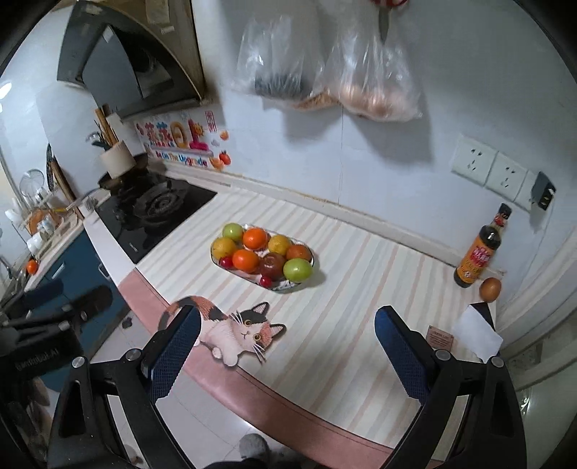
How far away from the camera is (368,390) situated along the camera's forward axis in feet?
1.096

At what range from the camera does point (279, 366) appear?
0.387 meters

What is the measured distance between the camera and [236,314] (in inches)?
18.52

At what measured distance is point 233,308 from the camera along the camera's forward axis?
481 millimetres

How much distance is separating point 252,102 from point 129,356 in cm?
64.4

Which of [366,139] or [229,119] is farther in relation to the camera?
[229,119]

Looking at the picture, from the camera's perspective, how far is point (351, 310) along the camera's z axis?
0.456m

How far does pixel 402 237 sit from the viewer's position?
1.810ft

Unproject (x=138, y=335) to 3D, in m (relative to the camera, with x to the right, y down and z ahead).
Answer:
(-1.023, 0.620, 1.193)

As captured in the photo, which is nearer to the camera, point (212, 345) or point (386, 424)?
point (386, 424)

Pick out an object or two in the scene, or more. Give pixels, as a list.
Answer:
- sauce bottle (480, 253)

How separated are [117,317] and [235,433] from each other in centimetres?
113.8

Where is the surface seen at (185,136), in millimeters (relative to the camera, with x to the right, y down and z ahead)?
(-431, -461, 798)

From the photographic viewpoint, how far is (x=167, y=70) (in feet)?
1.385

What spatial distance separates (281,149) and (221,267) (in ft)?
1.199

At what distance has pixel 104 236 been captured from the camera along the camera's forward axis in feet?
2.336

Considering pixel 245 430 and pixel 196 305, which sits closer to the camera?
pixel 196 305

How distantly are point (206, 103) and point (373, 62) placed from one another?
0.496 meters
